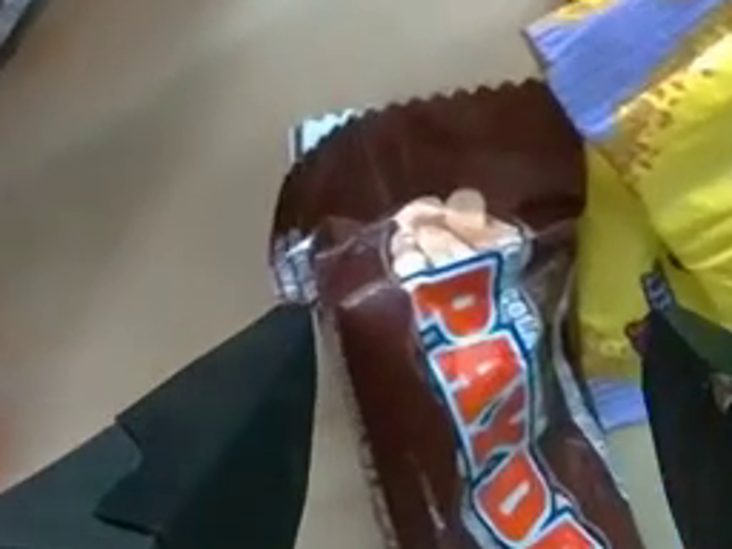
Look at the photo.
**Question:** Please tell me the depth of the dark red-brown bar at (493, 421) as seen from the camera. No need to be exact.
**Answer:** Estimated at 0.11m.

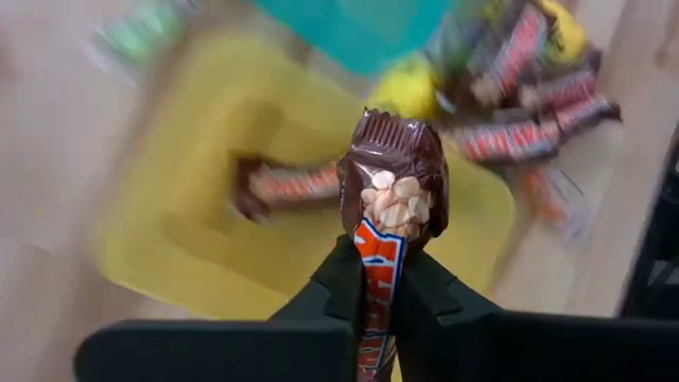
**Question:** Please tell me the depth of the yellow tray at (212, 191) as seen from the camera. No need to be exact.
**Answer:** Estimated at 0.21m.

